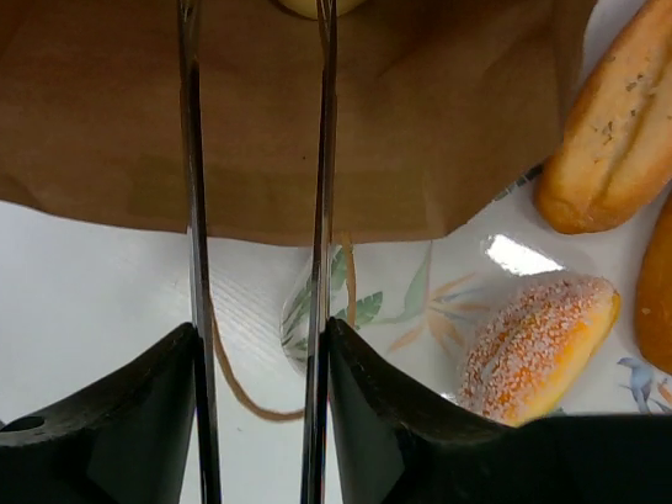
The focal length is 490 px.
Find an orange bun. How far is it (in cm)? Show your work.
Position in the image: (531, 350)
Edge pixels: (495, 314), (577, 374)
Apparent size = √((577 - 495)² + (374 - 314)²) = 102 px
Real size ≈ 5.1 cm
Depth = focal length × real size / apparent size = 490 × 5.1 / 102 = 24.5 cm
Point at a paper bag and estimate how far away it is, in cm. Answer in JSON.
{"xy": [33, 78], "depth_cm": 24.6}
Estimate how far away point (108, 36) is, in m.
0.277
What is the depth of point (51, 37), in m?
0.260
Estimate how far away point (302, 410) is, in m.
0.342
